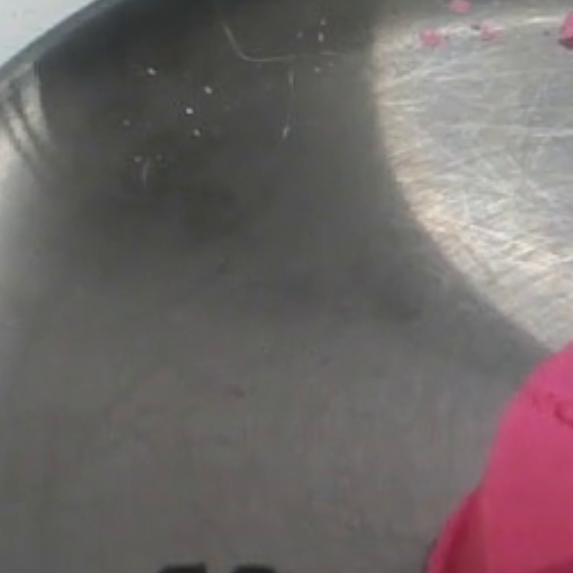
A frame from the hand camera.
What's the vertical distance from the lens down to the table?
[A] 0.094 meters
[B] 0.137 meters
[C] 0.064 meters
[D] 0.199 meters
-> B
